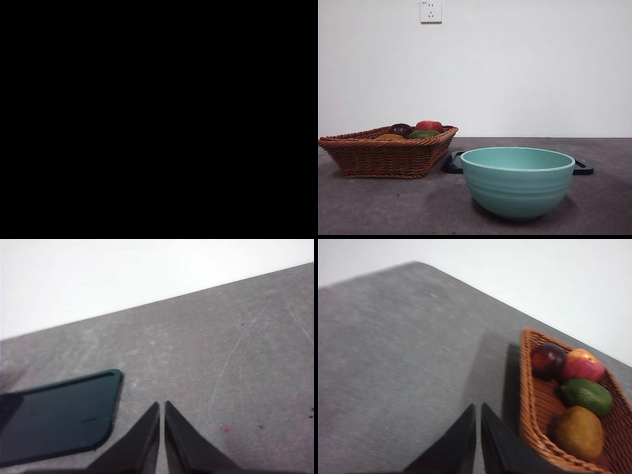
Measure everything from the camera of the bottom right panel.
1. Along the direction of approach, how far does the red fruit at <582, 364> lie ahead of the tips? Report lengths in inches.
Around 9.8 inches forward.
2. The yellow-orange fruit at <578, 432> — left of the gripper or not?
no
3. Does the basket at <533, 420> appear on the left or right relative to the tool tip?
right
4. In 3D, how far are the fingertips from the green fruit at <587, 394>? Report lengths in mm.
Around 273 millimeters to the green fruit at <587, 394>.
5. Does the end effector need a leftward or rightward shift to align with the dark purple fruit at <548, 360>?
The answer is right.
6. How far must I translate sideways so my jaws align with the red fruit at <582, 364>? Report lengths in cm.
17.6 centimeters to the right.
